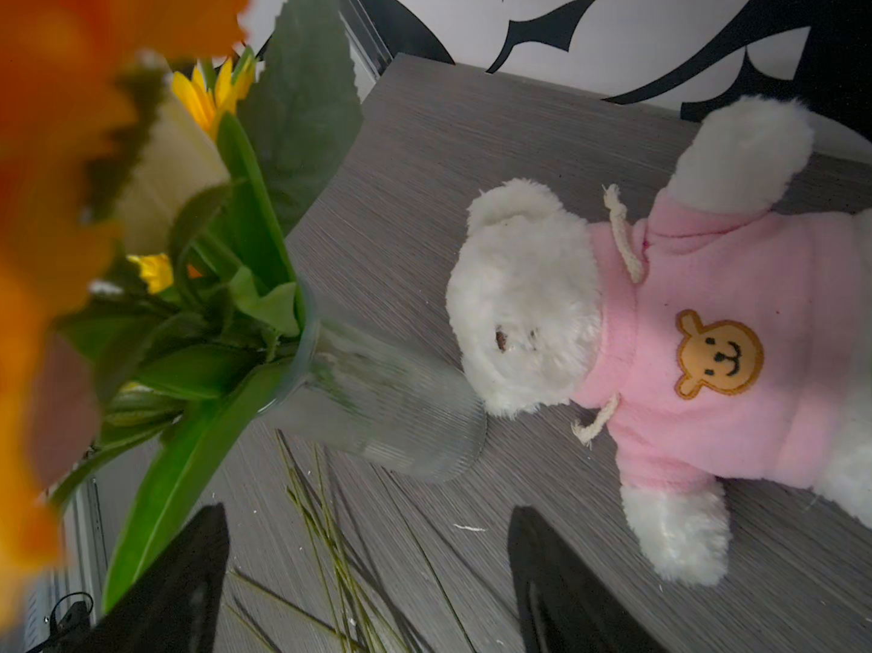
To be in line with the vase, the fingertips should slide 11 mm to the left.
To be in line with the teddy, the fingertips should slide 147 mm to the right.
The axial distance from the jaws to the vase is 104 mm.
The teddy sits 185 mm from the camera.
